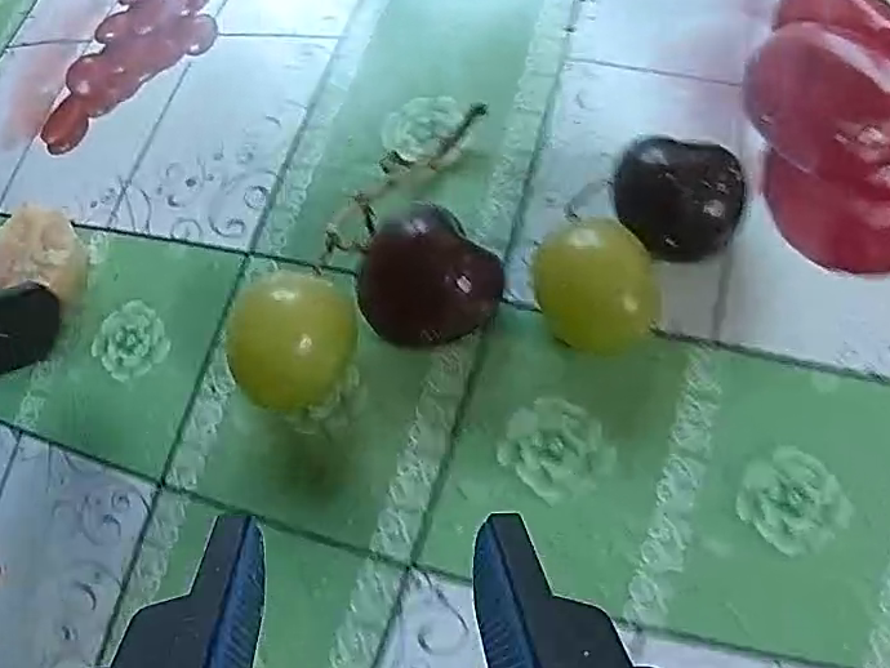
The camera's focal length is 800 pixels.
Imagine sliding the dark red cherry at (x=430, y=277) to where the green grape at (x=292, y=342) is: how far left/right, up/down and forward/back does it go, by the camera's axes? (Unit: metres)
Left 0.027 metres / down 0.012 metres / forward 0.004 metres.
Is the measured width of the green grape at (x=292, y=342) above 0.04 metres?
No.
